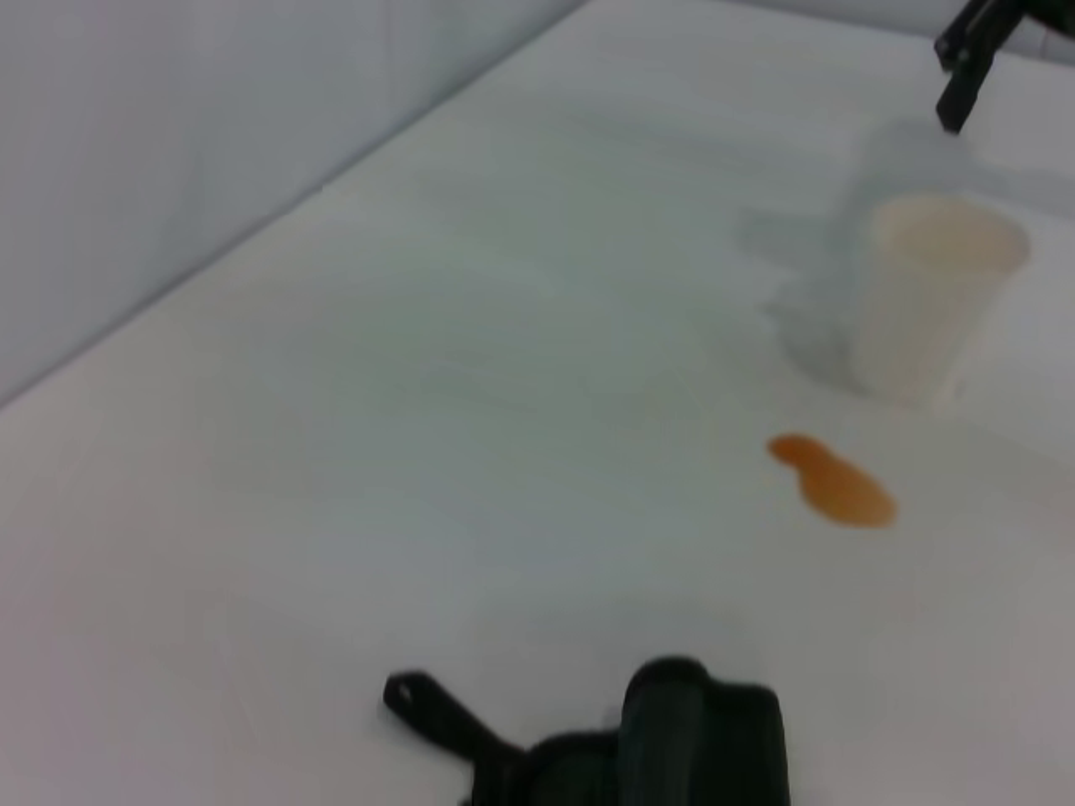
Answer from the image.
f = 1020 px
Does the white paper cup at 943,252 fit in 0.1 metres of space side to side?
yes
